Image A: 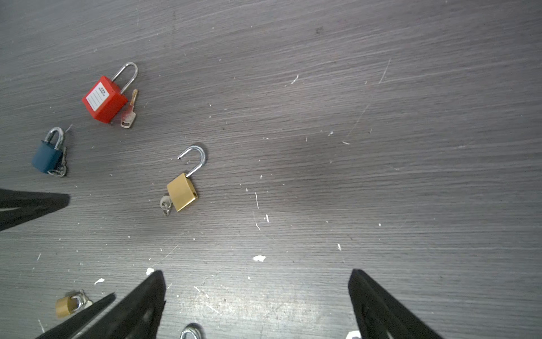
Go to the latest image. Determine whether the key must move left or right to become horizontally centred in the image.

right

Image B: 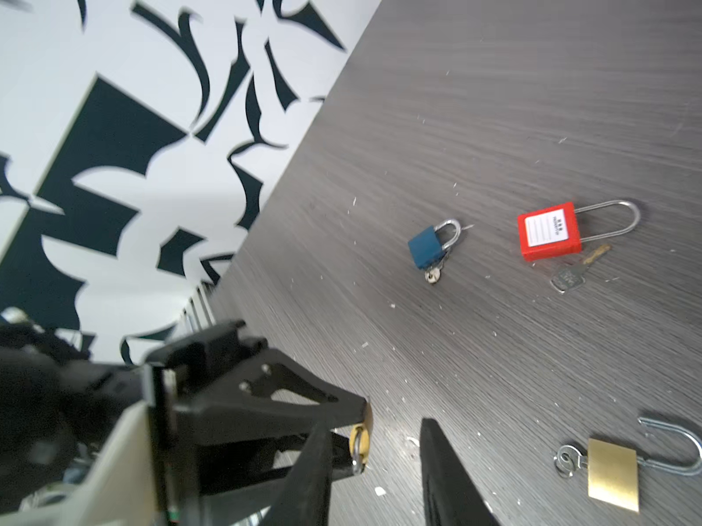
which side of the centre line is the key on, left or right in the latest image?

right

